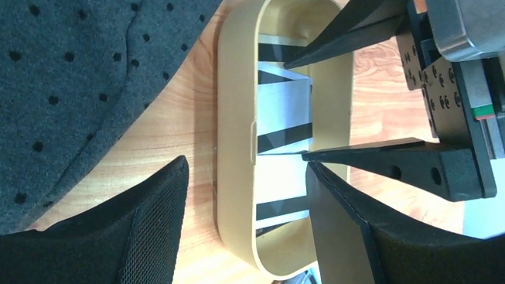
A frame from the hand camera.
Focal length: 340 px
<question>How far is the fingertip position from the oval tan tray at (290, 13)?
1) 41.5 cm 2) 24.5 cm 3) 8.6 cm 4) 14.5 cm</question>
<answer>4</answer>
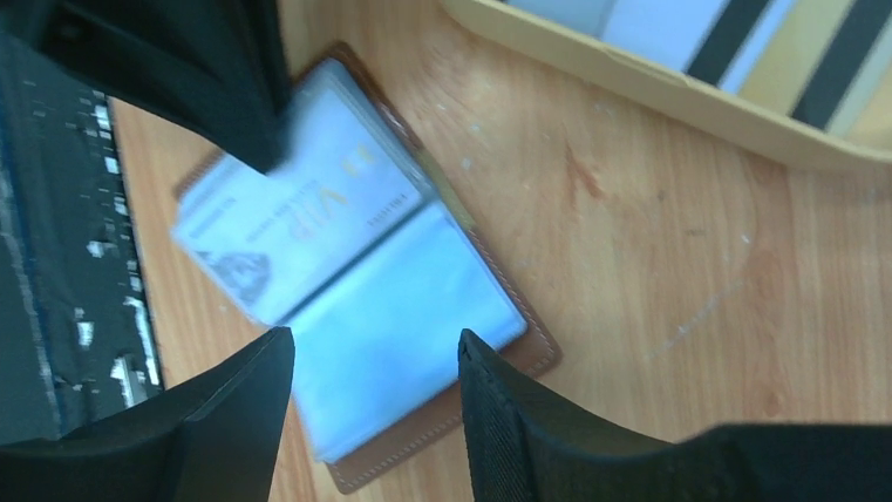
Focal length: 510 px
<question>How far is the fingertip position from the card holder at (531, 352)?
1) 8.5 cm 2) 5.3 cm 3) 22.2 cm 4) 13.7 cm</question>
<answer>1</answer>
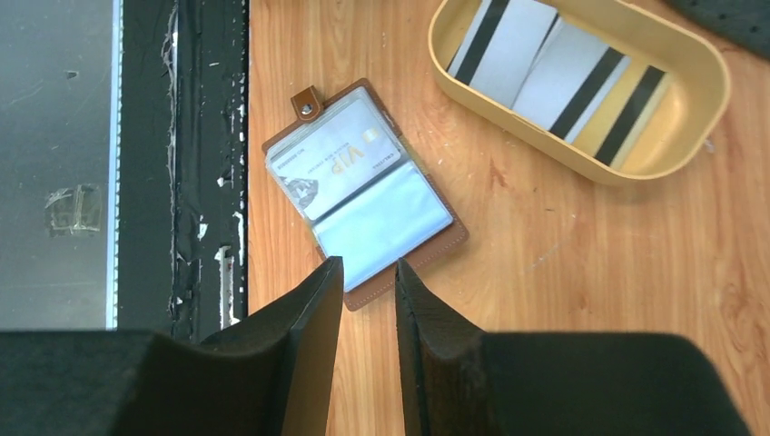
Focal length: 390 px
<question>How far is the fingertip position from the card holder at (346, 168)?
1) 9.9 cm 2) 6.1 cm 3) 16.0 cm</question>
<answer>3</answer>
